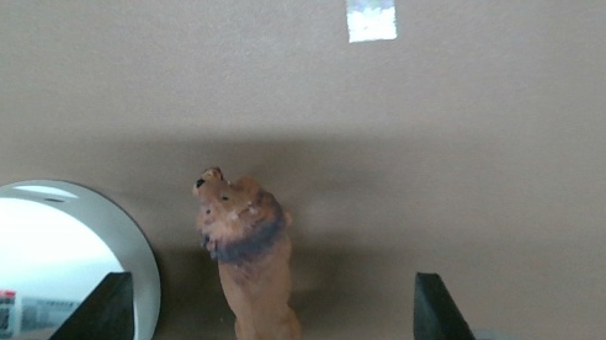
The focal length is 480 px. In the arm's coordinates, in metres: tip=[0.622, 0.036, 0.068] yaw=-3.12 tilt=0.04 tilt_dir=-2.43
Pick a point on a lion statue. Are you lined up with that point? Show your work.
Lion statue: at (253, 277)
Going straight down, the gripper lands at: (277, 256)
Offset right in the picture: about -0.009 m
Offset up in the picture: about -0.008 m
Picture right, in the arm's axes = (cos(yaw), sin(yaw)) = (cos(-3.12), sin(-3.12)) = (-1.000, -0.022)
Picture up, in the arm's axes = (-sin(yaw), cos(yaw)) = (0.022, -1.000)
Move = offset right * picture right + offset up * picture up = -0.009 * (-1.000, -0.022) + (-0.008) * (0.022, -1.000) = (0.009, 0.008) m
New position = tip + move = (0.622, 0.036) + (0.009, 0.008) = (0.631, 0.044) m
Length of the move = sqrt(0.009^2 + 0.008^2) = 0.012 m
Lined up (within 0.02 m)? 0.012 < 0.02, so yes
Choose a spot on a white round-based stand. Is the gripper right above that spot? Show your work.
White round-based stand: at (25, 282)
Going straight down, the gripper lands at: (277, 256)
Offset right in the picture: about -0.114 m
Offset up in the picture: about -0.020 m
Picture right, in the arm's axes = (cos(yaw), sin(yaw)) = (cos(-3.12), sin(-3.12)) = (-1.000, -0.022)
Picture up, in the arm's axes = (-sin(yaw), cos(yaw)) = (0.022, -1.000)
Move = offset right * picture right + offset up * picture up = -0.114 * (-1.000, -0.022) + (-0.020) * (0.022, -1.000) = (0.114, 0.023) m
New position = tip + move = (0.622, 0.036) + (0.114, 0.023) = (0.736, 0.059) m
Length of the move = sqrt(0.114^2 + 0.023^2) = 0.116 m
Lined up (within 0.02 m)? 0.116 >= 0.02, so no
